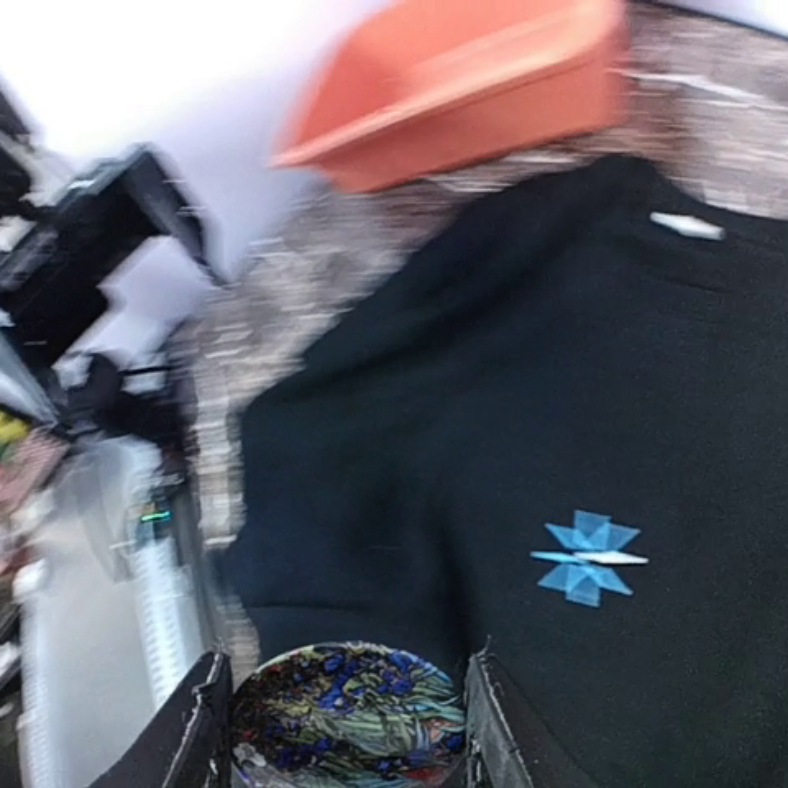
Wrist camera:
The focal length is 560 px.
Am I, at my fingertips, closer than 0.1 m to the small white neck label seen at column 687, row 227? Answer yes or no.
No.
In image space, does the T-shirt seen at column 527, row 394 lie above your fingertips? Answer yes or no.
Yes.
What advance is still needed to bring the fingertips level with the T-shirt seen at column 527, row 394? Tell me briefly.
Approx. 0.268 m.
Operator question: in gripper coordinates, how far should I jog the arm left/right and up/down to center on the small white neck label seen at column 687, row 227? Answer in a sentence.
Shift 0.229 m right and 0.051 m up.
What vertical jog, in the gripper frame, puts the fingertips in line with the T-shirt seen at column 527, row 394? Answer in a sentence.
Move 0.070 m down.
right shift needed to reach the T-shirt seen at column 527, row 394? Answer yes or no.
Yes.
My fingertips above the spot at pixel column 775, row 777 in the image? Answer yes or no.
Yes.
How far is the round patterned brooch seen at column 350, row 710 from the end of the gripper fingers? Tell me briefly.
Close to 0.007 m.
